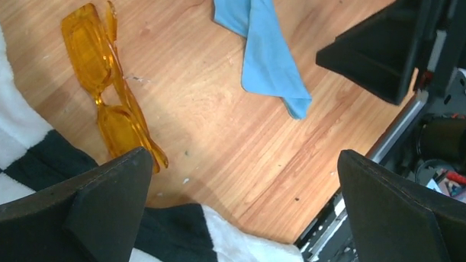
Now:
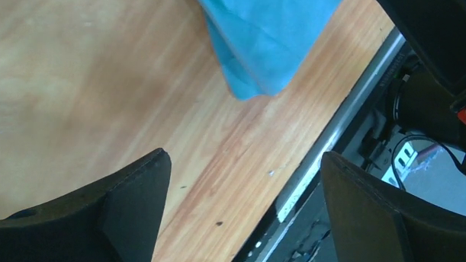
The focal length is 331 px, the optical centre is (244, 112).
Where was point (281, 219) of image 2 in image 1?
[337, 213]
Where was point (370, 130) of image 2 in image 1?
[400, 161]
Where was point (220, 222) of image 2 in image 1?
[297, 198]
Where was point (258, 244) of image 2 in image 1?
[320, 227]
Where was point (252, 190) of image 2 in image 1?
[319, 182]
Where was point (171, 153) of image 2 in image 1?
[276, 141]
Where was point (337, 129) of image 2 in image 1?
[379, 152]
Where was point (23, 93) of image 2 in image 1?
[218, 92]
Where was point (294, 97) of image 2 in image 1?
[348, 126]
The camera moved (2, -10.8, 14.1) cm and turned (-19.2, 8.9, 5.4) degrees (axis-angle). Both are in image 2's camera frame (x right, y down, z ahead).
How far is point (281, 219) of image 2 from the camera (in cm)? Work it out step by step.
Match in image 1: (337, 213)
Lens distortion: small
With the camera's turn undone = (337, 213) rotated by (19.2, -8.9, -5.4) degrees = (284, 92)
Parallax in y = 92 − 219 = -127 px
Pixels from centre = 92 − 112 = -20 px
Depth = (focal length × move down − pixels from centre × move ahead) / parallax = (331 × (-10.8) − (-20) × 14.1) / (-127) = (-3574.8 − (-282)) / (-127) = -3292.8 / (-127) = 25.9 cm
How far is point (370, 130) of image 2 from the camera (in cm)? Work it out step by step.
Match in image 1: (400, 161)
Lens distortion: small
With the camera's turn undone = (400, 161) rotated by (19.2, -8.9, -5.4) degrees = (341, 37)
Parallax in y = 37 − 130 = -93 px
Pixels from centre = 37 − 112 = -75 px
Depth = (focal length × move down − pixels from centre × move ahead) / parallax = (331 × (-10.8) − (-75) × 14.1) / (-93) = (-3574.8 − (-1057.5)) / (-93) = -2517.3 / (-93) = 27.1 cm
